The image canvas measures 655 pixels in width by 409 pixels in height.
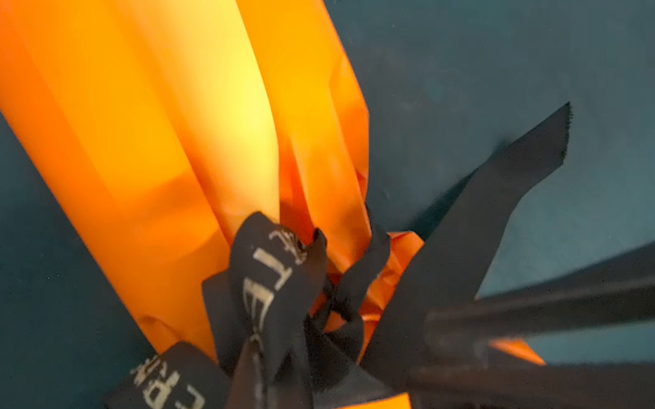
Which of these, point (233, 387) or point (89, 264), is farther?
point (89, 264)

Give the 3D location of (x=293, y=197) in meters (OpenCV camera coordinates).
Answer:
(-0.013, -0.003, 0.145)

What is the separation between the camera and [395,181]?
21.6 cm

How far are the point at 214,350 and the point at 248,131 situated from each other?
0.066m

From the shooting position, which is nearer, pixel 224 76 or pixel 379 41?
pixel 224 76

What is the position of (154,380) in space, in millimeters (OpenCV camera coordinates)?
(-49, 45, 118)

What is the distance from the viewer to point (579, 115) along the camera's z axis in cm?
27.2

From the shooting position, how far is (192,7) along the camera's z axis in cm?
12.6

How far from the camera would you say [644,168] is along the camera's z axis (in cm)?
28.0

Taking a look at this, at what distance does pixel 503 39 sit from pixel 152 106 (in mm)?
224

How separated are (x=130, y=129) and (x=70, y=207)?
0.101ft

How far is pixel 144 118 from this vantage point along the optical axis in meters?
0.124

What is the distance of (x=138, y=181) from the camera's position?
0.124m

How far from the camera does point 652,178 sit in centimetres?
28.1

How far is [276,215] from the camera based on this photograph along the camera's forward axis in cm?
14.3

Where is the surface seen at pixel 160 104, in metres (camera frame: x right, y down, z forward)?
(-0.056, -0.031, 0.129)

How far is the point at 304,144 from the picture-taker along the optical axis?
143 millimetres

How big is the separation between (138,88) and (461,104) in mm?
180

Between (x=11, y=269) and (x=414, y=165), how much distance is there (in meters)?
0.185

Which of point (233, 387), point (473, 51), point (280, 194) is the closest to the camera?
point (233, 387)

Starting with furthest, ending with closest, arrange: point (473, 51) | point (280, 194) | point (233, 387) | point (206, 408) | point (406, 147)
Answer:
point (473, 51), point (406, 147), point (280, 194), point (206, 408), point (233, 387)

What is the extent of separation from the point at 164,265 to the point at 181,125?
0.043m

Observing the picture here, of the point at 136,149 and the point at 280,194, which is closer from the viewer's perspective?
the point at 136,149
